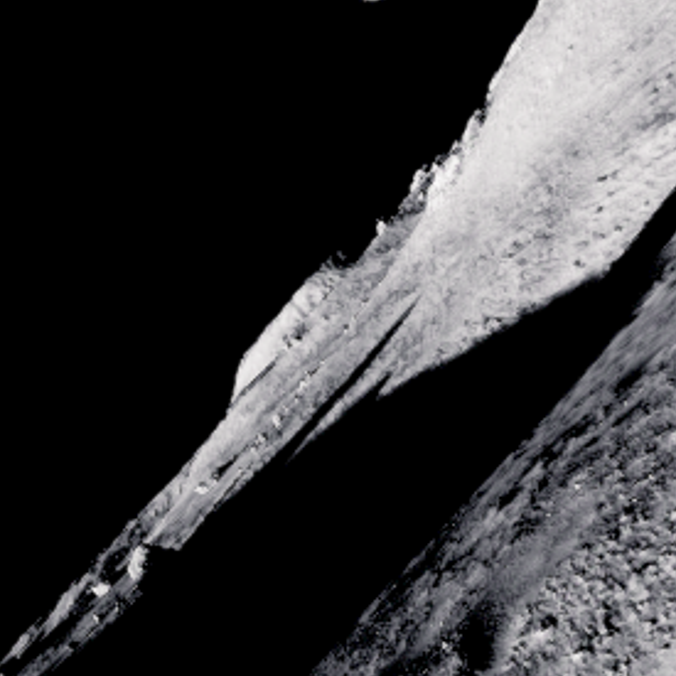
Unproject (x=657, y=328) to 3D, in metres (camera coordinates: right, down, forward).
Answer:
(4.31, -0.11, 10.30)

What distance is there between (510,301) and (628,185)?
8747mm

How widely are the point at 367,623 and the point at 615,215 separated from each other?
31.0 metres

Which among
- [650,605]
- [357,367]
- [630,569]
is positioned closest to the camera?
[650,605]

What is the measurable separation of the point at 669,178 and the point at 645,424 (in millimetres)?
30451

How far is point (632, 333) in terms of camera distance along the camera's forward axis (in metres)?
13.9

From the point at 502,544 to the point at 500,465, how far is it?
838cm

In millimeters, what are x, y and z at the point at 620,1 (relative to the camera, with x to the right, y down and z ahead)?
(22255, -25441, 64250)

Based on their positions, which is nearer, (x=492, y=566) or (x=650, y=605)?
(x=650, y=605)

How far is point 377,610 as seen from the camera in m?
10.8

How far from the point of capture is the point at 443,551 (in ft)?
32.6

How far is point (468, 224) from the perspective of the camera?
76.6m

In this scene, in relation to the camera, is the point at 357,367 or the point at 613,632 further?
the point at 357,367

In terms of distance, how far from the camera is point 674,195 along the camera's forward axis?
30665mm

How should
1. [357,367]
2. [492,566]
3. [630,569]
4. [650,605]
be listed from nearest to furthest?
[650,605] → [630,569] → [492,566] → [357,367]

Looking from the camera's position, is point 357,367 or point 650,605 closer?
point 650,605

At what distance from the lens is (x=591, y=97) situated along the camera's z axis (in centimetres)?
6054

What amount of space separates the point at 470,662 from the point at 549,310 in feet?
107

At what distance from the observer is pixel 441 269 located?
7615cm

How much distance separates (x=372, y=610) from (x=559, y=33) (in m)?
73.1

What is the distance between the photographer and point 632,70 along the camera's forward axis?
52.0 metres

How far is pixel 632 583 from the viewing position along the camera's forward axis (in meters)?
3.64

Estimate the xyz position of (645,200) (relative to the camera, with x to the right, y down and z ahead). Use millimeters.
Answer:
(13437, -5800, 34325)
